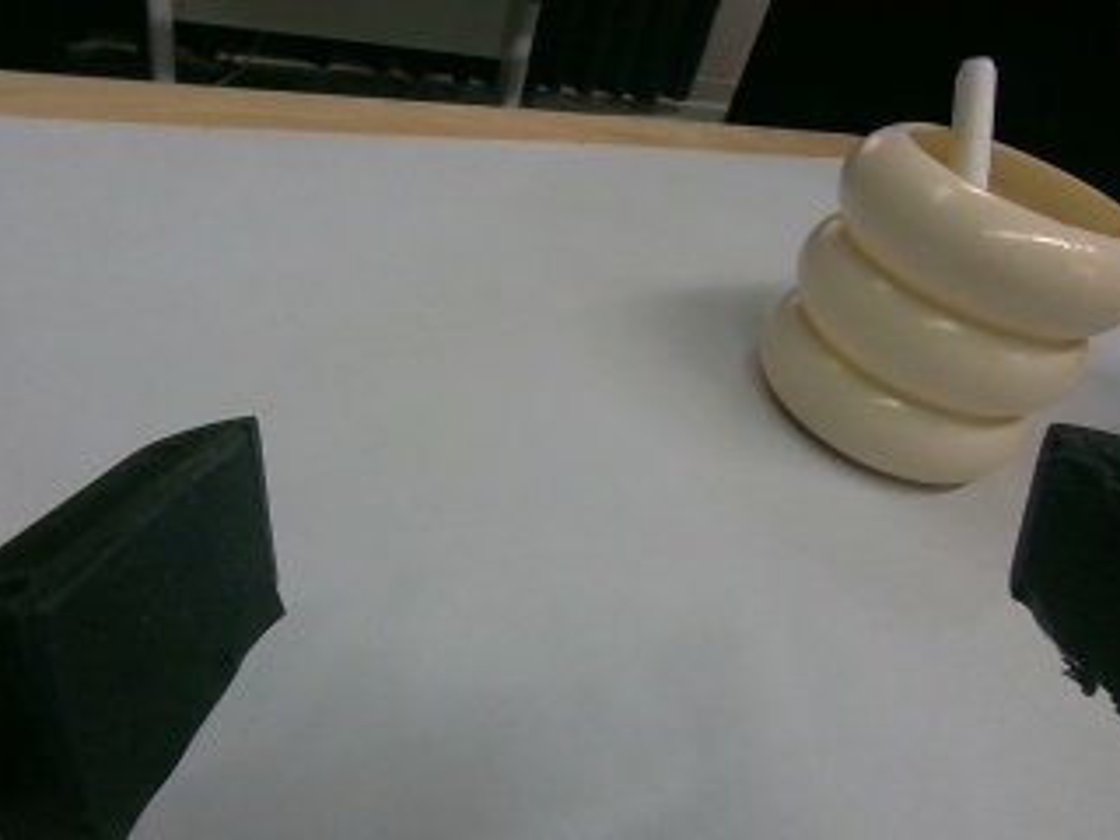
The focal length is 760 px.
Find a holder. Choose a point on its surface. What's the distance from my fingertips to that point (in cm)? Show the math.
Where the fingertips would meet: at (635, 471), depth ≈ 11.4 cm
Holder: at (950, 316), depth ≈ 23.4 cm
Ahead = object depth - fingertip depth = 23.4 - 11.4 = 12.0 cm
Right of the fingertips ≈ 10.8 cm
Down from the fingertips ≈ -4.0 cm
Straight-line distance = √(ahead² + right² + down²) = √(12.0² + 10.8² + (-4.0)²) = 16.6 cm
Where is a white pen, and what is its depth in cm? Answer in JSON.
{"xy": [974, 117], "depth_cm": 26.1}
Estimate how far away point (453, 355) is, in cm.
26.0
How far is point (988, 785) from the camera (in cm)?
18.6
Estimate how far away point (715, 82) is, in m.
2.438
